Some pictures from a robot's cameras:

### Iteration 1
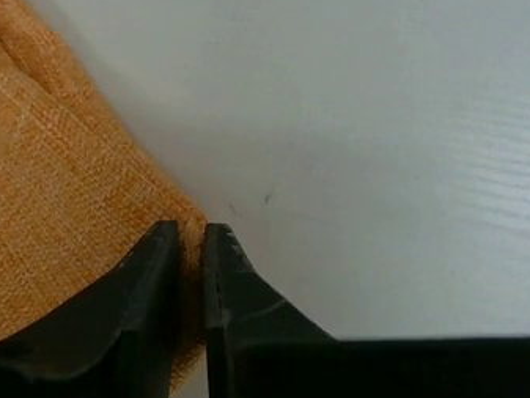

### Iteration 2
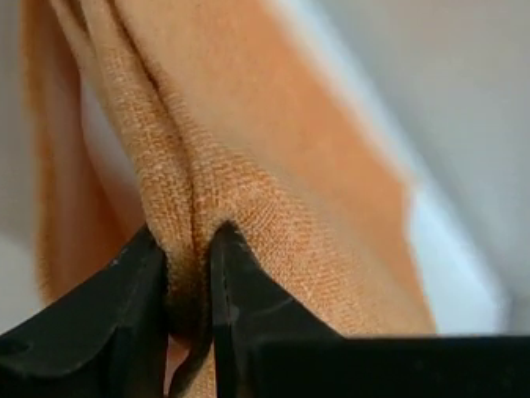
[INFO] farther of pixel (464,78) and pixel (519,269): Pixel (519,269).
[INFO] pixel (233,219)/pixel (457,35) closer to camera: Pixel (233,219).
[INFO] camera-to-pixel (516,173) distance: 28.2 in.
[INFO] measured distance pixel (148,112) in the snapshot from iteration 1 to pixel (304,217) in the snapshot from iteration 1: 2.3 in.
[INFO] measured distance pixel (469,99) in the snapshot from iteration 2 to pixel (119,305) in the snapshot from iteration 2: 23.6 in.
